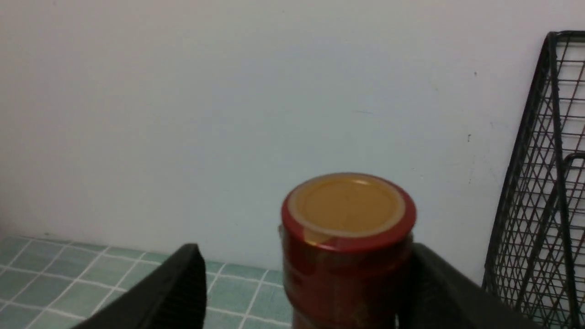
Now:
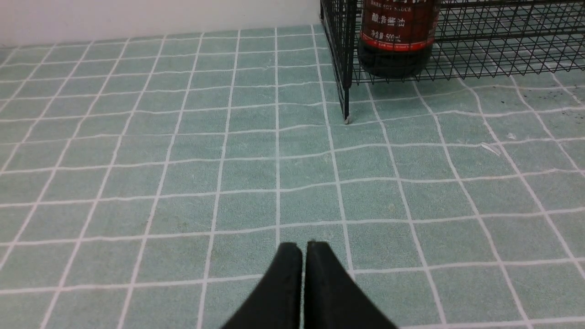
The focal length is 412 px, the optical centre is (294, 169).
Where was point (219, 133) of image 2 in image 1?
out of view
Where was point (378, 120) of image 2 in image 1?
out of view
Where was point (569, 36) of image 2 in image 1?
out of view
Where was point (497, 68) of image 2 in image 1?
out of view
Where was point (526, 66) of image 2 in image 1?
out of view
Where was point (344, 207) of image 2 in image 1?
out of view
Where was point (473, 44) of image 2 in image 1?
out of view
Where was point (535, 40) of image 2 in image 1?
out of view
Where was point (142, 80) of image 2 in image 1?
out of view
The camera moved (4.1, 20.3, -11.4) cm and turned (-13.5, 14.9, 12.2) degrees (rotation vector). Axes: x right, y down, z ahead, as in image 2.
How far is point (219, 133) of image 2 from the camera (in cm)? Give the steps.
In image 1: out of view, so can't triangulate
Estimated depth ≈ 37.0 cm
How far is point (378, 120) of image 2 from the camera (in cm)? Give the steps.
In image 1: out of view, so can't triangulate
Estimated depth ≈ 37.6 cm
